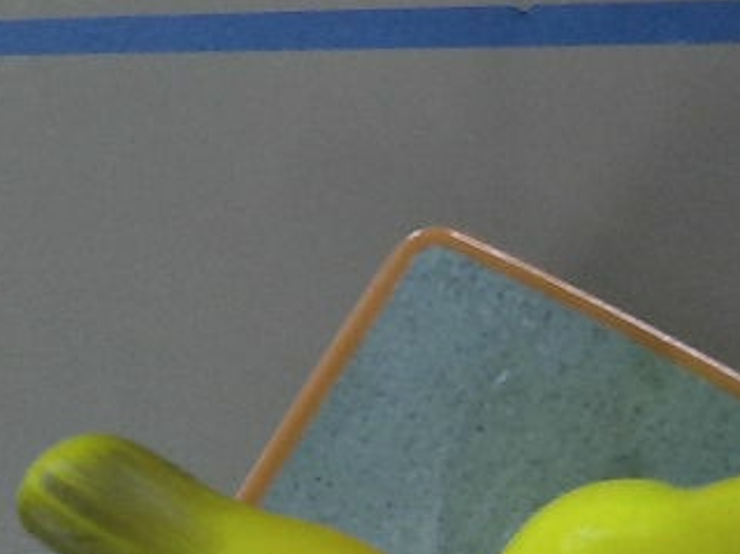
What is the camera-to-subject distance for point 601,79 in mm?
260

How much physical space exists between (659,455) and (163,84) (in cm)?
16.6

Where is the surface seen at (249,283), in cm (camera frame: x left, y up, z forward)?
(3.2, -0.2, 28.5)

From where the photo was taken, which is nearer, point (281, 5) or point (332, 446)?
point (332, 446)

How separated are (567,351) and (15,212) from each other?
0.175 metres

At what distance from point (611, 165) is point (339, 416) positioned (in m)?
0.094

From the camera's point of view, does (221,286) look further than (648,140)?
Yes

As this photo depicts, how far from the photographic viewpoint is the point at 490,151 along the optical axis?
26.7 centimetres

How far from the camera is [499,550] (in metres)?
0.217

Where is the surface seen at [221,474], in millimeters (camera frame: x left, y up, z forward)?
(40, -53, 286)

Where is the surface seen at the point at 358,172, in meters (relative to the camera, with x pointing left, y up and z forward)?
(0.003, 0.027, 0.277)

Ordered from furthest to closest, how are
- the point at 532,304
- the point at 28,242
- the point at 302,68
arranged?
1. the point at 28,242
2. the point at 302,68
3. the point at 532,304

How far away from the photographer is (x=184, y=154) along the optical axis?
11.46 inches

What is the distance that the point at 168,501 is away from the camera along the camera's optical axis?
0.491 ft

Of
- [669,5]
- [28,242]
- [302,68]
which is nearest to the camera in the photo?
[669,5]

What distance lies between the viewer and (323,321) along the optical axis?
0.914 feet

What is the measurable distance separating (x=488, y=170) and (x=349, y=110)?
4.0 centimetres

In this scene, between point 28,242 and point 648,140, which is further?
point 28,242

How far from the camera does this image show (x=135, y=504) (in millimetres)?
148

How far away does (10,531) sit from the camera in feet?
1.000

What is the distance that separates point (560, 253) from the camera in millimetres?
261

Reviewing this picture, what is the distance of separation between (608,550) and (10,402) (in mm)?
192

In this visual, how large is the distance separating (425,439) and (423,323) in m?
0.025
